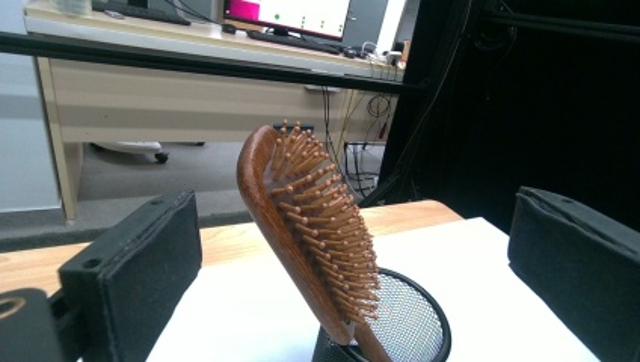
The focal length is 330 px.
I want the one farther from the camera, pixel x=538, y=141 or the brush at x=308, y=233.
pixel x=538, y=141

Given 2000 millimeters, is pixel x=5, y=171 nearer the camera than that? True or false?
true

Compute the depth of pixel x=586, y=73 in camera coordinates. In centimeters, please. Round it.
107

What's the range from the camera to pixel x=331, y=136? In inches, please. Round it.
65

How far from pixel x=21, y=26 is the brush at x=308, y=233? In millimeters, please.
1228

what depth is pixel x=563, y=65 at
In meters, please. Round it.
1.12

